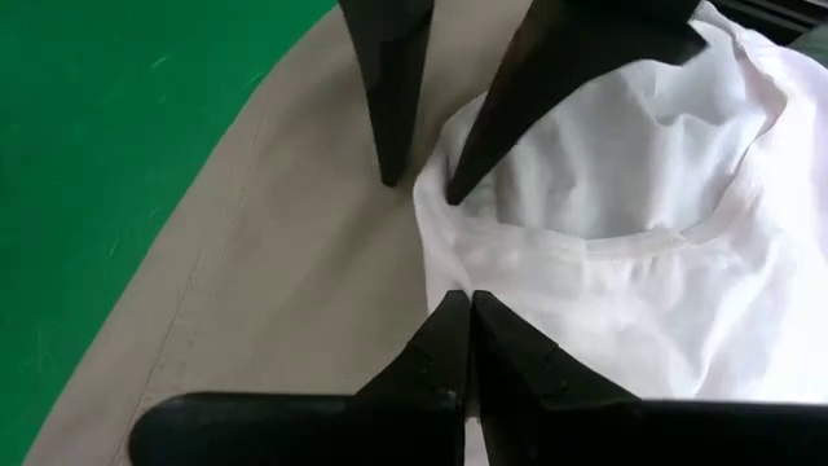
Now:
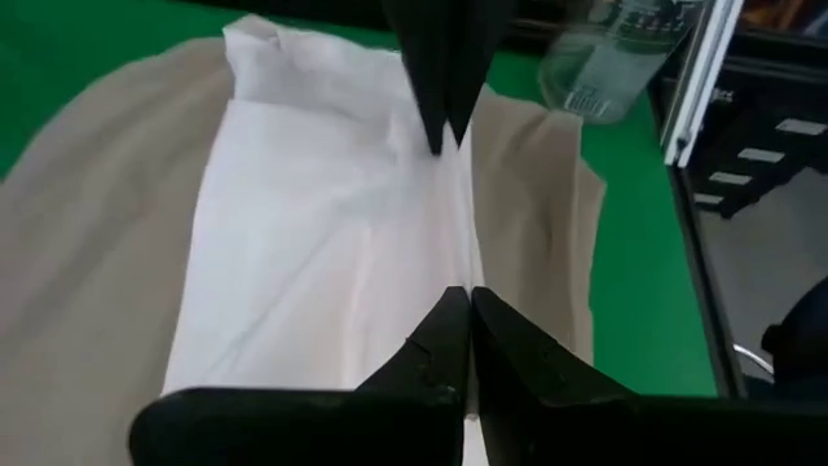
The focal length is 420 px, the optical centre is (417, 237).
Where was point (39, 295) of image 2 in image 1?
[294, 282]
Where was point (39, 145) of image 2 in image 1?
[285, 71]
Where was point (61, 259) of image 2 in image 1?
[318, 236]
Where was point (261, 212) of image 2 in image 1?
[568, 220]
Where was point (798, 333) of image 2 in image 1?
out of view
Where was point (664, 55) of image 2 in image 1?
out of view
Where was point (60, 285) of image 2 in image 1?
[318, 272]
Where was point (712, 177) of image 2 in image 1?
out of view
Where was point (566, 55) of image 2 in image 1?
out of view
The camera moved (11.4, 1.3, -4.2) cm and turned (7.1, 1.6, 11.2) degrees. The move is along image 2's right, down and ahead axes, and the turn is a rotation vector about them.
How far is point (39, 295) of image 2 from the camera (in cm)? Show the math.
Match in image 1: (294, 282)
Lens distortion: small
With the camera's turn undone = (294, 282) rotated by (-7.1, -1.6, -11.2) degrees = (295, 361)
Disparity in x = 295 - 39 = 256 px
Pixels from centre = 295 - 417 = -122 px
Depth = (focal length * move right - pixels from centre * move ahead) / disparity = (420 * 11.4 - (-122) * (-4.2)) / 256 = (4788 - 512.4) / 256 = 4275.6 / 256 = 16.7 cm
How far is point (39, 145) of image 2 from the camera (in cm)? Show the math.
Match in image 1: (285, 71)
Lens distortion: small
With the camera's turn undone = (285, 71) rotated by (-7.1, -1.6, -11.2) degrees = (253, 156)
Disparity in x = 253 - 39 = 214 px
Pixels from centre = 253 - 417 = -164 px
Depth = (focal length * move right - pixels from centre * move ahead) / disparity = (420 * 11.4 - (-164) * (-4.2)) / 214 = (4788 - 688.8) / 214 = 4099.2 / 214 = 19.2 cm
